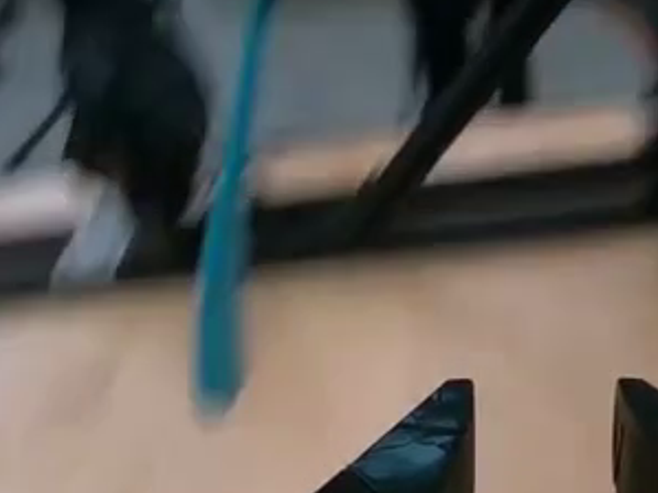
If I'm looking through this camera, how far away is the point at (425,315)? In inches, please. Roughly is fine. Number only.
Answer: 18
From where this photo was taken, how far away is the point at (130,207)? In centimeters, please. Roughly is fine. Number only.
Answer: 54
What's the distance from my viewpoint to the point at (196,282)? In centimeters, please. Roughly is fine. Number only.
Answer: 55
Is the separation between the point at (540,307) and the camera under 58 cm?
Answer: yep
